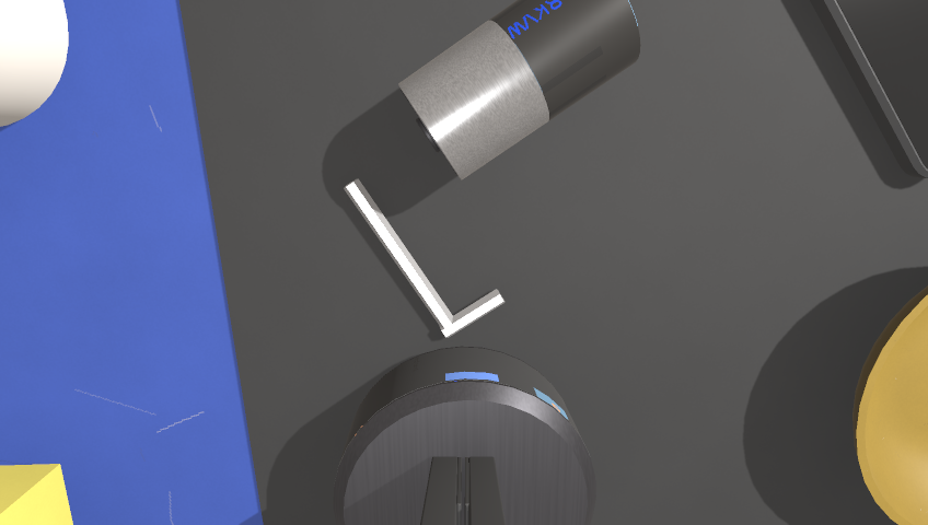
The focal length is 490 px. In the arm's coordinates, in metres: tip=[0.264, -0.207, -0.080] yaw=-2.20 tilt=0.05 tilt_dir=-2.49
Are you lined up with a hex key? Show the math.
Hex key: pixel (414, 270)
Where the gripper would land: (462, 486)
Gap right in the image ≈ -0.016 m
Gap up in the image ≈ 0.061 m
Image right, in the arm's axes = (cos(yaw), sin(yaw)) = (cos(-2.20), sin(-2.20)) = (-0.589, -0.808)
Image up, in the arm's axes = (-sin(yaw), cos(yaw)) = (0.808, -0.589)
Move = gap right × image right + gap up × image up = -0.016 × (-0.589, -0.808) + 0.061 × (0.808, -0.589) = (0.059, -0.023) m
New position = tip + move = (0.264, -0.207) + (0.059, -0.023) = (0.323, -0.230) m
Distance to move = √(0.059² + (-0.023)²) = 0.063 m
Lined up (within 0.02 m)? 0.063 ≥ 0.02, so no
